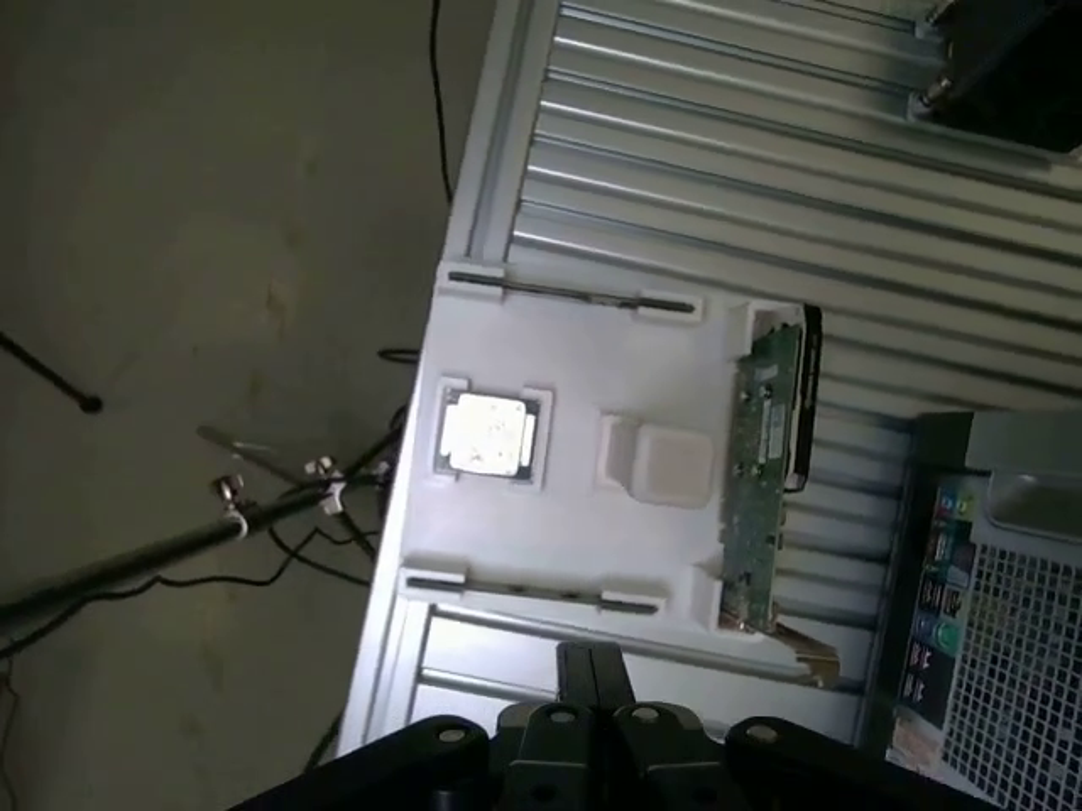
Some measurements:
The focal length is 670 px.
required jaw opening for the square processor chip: 2.1 inches
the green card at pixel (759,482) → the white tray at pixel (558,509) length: 4.4 inches
